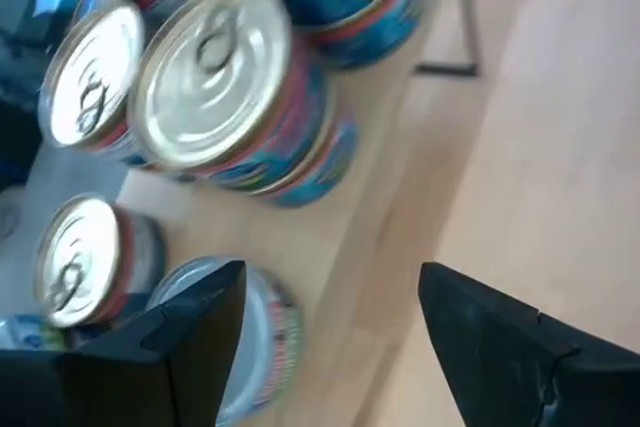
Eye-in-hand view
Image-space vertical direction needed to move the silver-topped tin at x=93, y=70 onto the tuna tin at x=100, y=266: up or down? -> down
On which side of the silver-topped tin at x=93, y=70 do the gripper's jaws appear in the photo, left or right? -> right
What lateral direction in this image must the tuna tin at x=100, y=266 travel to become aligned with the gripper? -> right
